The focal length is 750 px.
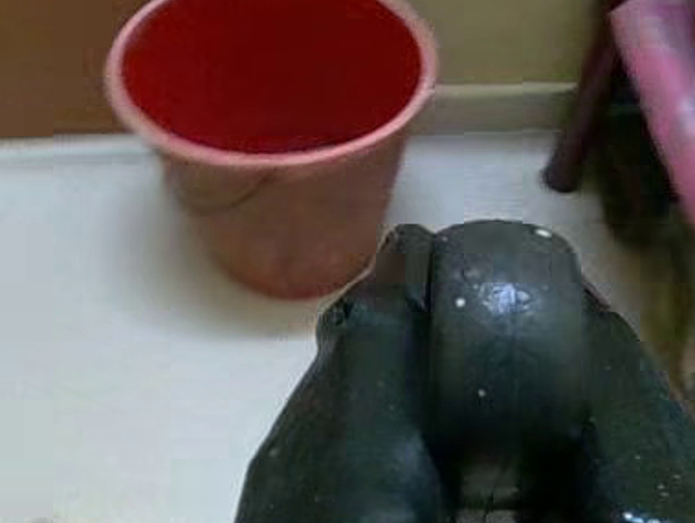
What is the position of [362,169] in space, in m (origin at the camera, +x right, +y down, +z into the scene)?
(0.015, -0.089, 0.718)

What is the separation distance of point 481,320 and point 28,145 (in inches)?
41.32

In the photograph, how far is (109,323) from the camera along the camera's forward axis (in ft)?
2.89

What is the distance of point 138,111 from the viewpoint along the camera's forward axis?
0.74 meters

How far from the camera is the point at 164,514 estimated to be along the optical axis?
766 mm

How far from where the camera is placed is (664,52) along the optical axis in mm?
622

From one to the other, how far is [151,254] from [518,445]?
90.0cm

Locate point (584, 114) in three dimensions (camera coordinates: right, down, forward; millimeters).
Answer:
(269, -167, 821)

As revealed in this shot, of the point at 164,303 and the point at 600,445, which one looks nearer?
the point at 600,445

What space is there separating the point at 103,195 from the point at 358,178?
0.40m

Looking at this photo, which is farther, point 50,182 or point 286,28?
point 50,182

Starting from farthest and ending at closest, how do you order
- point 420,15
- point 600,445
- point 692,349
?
point 420,15, point 692,349, point 600,445

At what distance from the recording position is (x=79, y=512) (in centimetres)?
77.1

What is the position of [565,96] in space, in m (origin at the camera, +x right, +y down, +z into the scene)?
(0.288, -0.218, 0.955)

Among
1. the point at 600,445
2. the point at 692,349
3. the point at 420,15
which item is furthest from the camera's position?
the point at 420,15

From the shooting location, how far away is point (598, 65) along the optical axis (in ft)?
2.50

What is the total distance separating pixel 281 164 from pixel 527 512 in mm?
615

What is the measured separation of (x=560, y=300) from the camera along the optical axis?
65 millimetres

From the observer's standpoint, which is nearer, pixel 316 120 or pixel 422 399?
pixel 422 399

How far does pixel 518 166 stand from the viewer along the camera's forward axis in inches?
38.20

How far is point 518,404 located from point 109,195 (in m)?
0.96

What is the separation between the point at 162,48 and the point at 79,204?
27.0 centimetres

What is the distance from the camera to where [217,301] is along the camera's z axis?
35.14 inches
